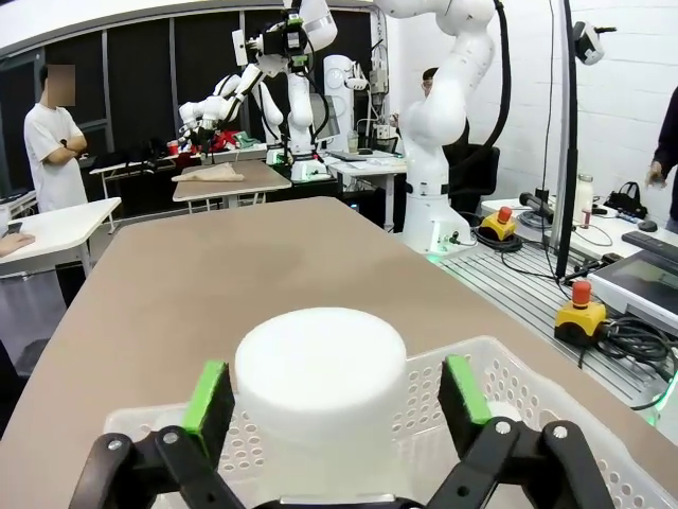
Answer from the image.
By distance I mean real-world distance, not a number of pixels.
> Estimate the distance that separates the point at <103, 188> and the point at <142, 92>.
1.34 m
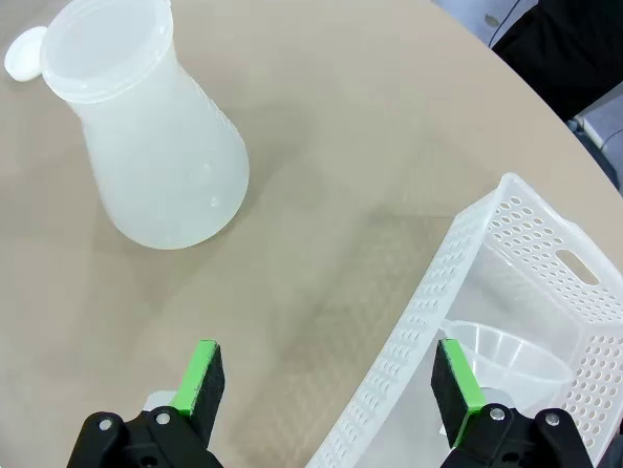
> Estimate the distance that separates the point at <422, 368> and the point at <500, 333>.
0.08 m
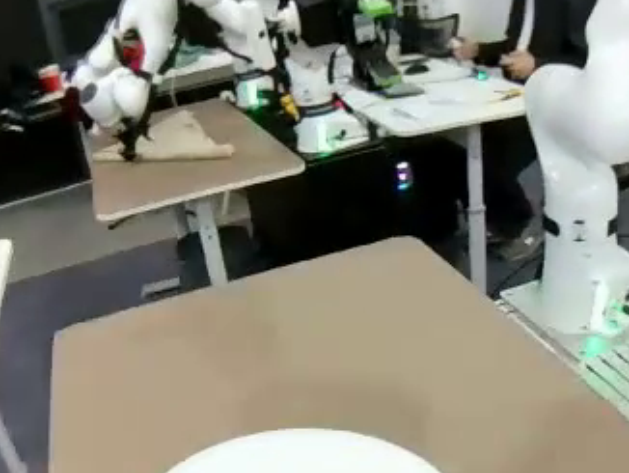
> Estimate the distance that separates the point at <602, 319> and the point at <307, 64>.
1.26 m
